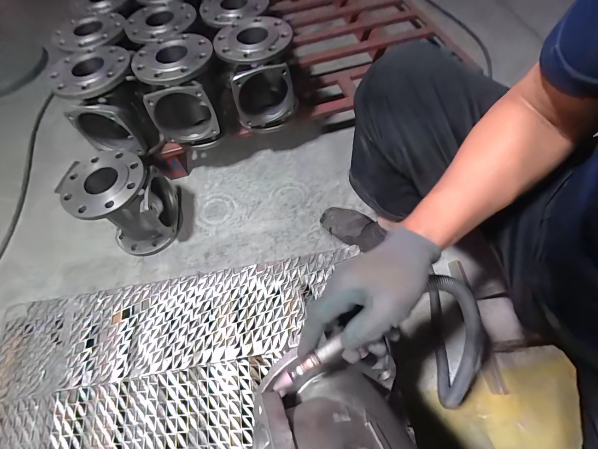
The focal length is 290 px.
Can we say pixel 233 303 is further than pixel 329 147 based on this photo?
No

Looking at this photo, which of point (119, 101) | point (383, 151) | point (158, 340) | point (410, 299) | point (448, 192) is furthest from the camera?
point (119, 101)

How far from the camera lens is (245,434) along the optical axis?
0.44m

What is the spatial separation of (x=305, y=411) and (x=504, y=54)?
2.26 meters

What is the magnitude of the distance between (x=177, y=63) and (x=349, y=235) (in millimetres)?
577

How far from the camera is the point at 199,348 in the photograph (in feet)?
1.65

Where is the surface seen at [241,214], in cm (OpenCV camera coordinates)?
(-17.4, -2.9, 87.5)

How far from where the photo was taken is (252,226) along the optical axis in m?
0.85

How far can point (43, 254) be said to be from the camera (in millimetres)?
825

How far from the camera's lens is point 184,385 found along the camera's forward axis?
47.9 cm

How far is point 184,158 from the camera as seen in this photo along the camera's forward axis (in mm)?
910

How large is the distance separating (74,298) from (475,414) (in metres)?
0.83

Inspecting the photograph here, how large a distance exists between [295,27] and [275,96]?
0.59 metres

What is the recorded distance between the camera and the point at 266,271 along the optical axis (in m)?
0.57

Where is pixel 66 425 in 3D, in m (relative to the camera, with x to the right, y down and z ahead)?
(-0.372, 0.322, 0.461)

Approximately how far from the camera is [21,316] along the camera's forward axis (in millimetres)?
543

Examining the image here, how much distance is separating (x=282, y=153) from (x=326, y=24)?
740 millimetres

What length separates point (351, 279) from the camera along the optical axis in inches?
11.45

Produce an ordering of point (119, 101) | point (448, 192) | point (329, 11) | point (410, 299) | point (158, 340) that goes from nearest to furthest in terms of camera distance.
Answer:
point (410, 299)
point (448, 192)
point (158, 340)
point (119, 101)
point (329, 11)

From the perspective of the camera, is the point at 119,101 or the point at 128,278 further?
the point at 128,278

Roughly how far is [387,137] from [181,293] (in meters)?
0.46

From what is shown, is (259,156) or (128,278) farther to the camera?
(259,156)

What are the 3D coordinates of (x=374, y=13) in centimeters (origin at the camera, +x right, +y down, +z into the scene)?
(33.0, -92.1, 126.2)
